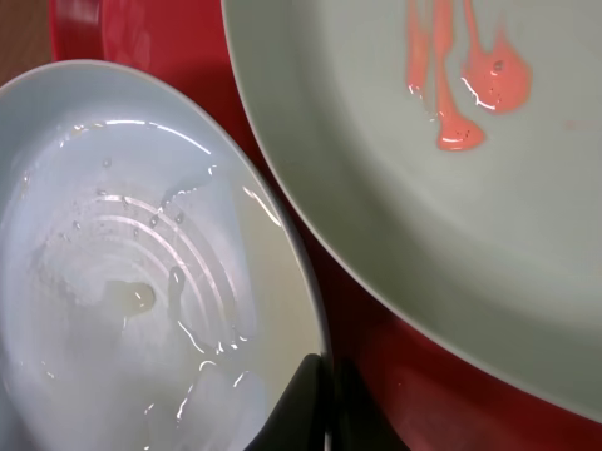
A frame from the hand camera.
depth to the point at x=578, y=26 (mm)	70
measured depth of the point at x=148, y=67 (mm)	159
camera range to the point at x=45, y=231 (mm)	166
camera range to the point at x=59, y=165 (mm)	159
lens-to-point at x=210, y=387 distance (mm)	131
